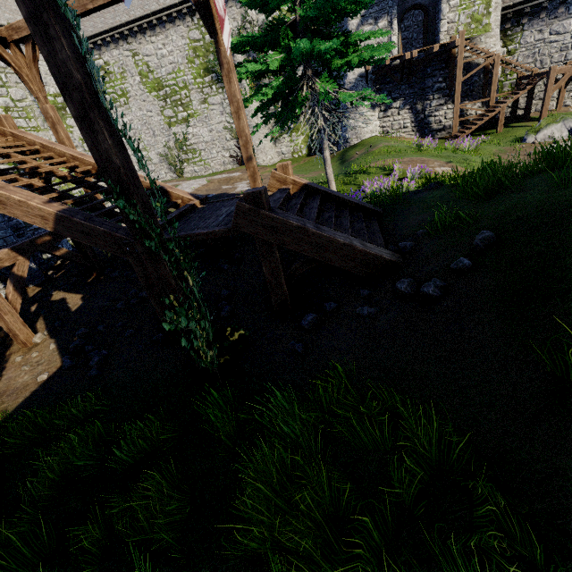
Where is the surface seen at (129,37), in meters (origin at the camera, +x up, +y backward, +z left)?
(22.70, -26.17, 14.35)

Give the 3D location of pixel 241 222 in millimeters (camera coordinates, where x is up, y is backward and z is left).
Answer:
(1159, -5188, 802)

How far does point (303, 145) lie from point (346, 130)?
17.3ft

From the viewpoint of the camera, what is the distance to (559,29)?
67.7 feet

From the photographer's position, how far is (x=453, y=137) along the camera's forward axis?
72.0 feet

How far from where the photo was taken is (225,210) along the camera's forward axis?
23.2ft

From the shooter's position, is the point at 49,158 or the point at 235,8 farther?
the point at 235,8

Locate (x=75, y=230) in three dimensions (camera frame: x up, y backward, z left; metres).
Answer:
(1.15, -5.87, 4.32)

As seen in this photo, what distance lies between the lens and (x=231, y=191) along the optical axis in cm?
2125

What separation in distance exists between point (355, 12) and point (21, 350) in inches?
557

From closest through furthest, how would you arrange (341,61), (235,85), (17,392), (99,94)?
(99,94) < (17,392) < (235,85) < (341,61)

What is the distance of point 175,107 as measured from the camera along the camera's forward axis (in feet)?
94.0

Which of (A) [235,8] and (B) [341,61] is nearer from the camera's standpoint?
(B) [341,61]

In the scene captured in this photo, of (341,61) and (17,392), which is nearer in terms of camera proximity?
(17,392)

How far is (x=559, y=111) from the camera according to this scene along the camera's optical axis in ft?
70.4

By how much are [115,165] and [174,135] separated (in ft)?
103

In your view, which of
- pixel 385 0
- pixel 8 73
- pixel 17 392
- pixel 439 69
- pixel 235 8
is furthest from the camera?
pixel 235 8

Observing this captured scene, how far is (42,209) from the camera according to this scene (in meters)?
5.74

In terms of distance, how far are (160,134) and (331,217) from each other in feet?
102

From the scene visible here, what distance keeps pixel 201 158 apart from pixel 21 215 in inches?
1103

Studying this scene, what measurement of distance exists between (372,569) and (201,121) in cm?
3397

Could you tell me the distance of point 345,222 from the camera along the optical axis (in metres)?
6.61

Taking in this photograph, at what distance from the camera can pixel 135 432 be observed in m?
4.68
